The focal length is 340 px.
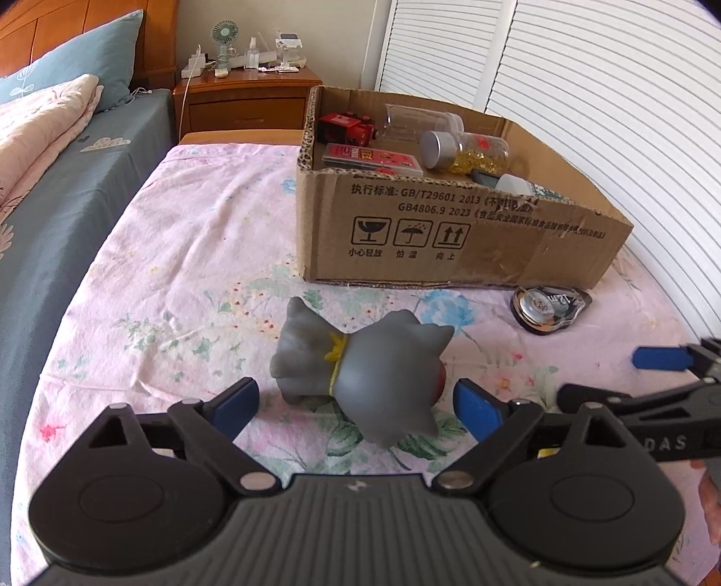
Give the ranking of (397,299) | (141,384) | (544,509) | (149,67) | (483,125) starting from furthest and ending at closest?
(149,67) > (483,125) > (397,299) > (141,384) > (544,509)

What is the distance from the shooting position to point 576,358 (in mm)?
196

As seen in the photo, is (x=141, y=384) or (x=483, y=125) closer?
(x=141, y=384)

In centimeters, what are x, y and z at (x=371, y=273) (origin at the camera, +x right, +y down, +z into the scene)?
(0.9, -1.8, 20.4)

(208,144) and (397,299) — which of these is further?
(208,144)

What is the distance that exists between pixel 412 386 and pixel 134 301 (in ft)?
0.561

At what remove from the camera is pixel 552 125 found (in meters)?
0.507

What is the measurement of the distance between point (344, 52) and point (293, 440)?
4.964ft

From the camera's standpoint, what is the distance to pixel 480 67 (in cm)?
66.3

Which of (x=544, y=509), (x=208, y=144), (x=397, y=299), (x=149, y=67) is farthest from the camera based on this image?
(x=149, y=67)

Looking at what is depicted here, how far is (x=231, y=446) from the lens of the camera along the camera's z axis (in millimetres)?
71

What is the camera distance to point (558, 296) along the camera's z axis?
219mm

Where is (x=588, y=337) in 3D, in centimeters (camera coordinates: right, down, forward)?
(17.7, 2.7, 21.0)

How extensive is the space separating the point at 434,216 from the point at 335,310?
7.7cm

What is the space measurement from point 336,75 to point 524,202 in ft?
4.642

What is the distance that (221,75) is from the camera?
832 mm

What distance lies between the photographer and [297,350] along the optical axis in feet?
0.405

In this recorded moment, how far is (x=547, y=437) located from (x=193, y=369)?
159 millimetres

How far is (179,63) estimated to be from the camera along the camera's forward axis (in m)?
0.875

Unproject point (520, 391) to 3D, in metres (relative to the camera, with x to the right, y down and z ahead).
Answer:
(0.095, 0.051, 0.173)

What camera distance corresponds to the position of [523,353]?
0.192m

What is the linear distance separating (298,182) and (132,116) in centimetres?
85.7

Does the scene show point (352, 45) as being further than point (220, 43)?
Yes
